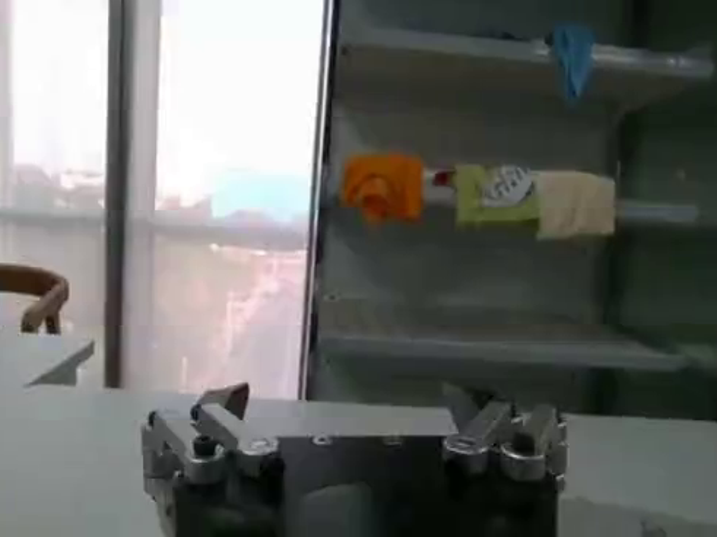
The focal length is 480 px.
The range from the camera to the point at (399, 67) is 4.3 feet.
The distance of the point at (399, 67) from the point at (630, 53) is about 1.8 feet.
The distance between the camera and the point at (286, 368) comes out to 5.7 feet.
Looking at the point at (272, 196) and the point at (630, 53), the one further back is the point at (272, 196).
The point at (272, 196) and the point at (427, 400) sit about 2.8 feet from each other.
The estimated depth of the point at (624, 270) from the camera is 5.0 feet.
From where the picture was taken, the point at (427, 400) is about 5.1 feet away.
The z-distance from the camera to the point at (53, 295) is 4.2 feet.
